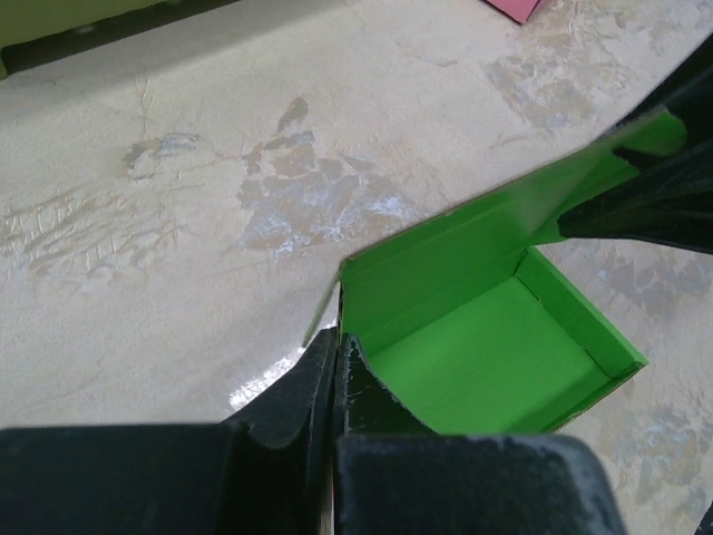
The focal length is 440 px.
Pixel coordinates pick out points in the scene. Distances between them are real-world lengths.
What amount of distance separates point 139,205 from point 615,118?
0.353 meters

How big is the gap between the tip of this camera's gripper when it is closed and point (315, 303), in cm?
8.6

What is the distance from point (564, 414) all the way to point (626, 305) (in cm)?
9.9

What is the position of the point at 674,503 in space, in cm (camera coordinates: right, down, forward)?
(16.5, 12.3, 22.8)

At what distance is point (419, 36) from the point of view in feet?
1.107

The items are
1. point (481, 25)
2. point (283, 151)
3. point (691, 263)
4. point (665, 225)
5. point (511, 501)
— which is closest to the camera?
point (511, 501)

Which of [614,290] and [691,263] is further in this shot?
[691,263]

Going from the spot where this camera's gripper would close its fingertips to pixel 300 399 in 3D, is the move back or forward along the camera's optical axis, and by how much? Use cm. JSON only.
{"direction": "back", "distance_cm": 6.0}

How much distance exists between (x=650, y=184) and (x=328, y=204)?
16.3cm

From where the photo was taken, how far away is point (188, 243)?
0.759 feet

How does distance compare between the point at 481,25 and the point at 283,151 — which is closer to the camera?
the point at 283,151

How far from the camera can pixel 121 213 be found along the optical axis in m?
0.230

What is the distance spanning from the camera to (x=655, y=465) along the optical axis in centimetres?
23.4

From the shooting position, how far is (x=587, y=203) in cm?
16.9

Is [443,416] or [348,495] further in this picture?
[443,416]

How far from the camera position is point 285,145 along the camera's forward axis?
26.9cm

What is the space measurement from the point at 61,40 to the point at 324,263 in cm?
21.7

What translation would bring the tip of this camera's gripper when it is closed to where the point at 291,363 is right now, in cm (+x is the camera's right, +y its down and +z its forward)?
(-2.8, 2.2, 6.9)

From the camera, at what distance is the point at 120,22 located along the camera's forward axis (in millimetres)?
282

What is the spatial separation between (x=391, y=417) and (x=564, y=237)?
5.85 inches

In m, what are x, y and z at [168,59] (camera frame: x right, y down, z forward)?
(-0.126, -0.137, 0.278)

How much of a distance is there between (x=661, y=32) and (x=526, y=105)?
20.6 cm

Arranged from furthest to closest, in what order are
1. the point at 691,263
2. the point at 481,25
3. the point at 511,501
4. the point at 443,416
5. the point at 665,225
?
1. the point at 481,25
2. the point at 691,263
3. the point at 443,416
4. the point at 665,225
5. the point at 511,501

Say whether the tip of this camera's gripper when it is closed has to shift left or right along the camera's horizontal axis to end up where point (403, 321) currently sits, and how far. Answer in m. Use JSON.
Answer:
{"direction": "right", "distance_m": 0.028}

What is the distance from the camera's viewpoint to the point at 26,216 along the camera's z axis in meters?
0.219

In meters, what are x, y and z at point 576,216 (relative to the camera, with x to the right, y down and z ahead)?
(0.085, -0.022, 0.173)

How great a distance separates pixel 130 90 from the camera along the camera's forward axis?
263 millimetres
